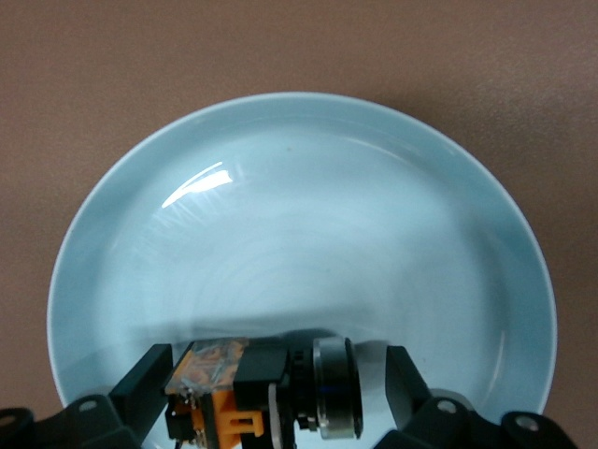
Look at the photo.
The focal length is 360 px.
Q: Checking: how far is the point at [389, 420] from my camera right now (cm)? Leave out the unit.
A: 15.2
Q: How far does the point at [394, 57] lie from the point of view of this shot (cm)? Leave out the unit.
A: 13.1
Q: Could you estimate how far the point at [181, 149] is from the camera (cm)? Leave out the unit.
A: 12.7
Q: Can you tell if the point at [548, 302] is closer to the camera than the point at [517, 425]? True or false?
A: False.
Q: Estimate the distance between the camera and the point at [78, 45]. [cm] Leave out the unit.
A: 13.4
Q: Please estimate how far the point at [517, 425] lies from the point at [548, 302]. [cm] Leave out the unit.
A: 4.8
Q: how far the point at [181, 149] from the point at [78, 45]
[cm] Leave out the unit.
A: 5.8
